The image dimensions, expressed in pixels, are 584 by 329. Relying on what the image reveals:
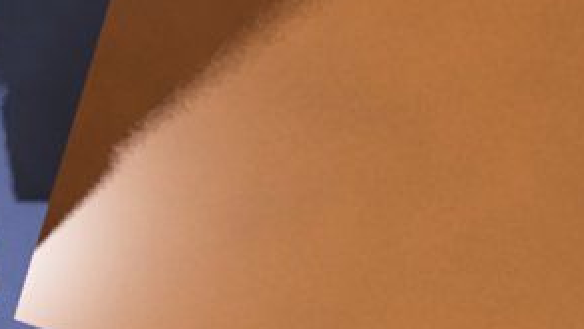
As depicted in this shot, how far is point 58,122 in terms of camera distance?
5.23 inches

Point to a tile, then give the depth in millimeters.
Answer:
(503,96), 115 millimeters

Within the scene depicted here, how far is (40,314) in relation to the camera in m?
0.138

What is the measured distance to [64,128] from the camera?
0.437ft

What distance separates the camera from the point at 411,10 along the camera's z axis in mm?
112

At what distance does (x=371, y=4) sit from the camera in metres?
0.112

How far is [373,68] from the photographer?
0.115 metres
